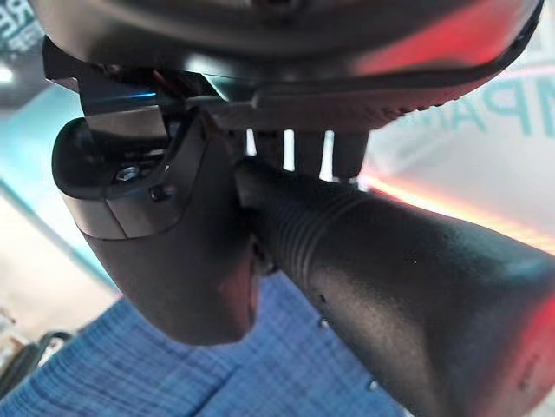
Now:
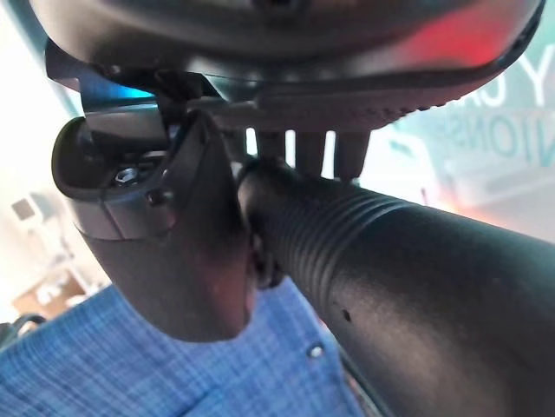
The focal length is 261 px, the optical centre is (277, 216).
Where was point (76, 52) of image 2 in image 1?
on the gripper
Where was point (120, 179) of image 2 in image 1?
on the gripper
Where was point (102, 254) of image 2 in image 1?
on the gripper
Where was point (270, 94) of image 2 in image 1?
on the gripper
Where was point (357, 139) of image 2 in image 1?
on the gripper
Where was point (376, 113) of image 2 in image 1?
on the gripper
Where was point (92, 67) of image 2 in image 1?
on the gripper
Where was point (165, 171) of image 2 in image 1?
on the gripper
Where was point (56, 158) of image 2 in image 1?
on the gripper
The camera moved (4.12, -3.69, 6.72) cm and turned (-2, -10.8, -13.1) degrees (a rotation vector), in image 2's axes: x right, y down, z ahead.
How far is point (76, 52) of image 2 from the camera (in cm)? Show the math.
In image 1: it moves with the camera, so can't triangulate
Depth by eye ≈ 5.1 cm
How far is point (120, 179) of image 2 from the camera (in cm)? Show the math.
In image 1: it moves with the camera, so can't triangulate
Depth by eye ≈ 6.0 cm
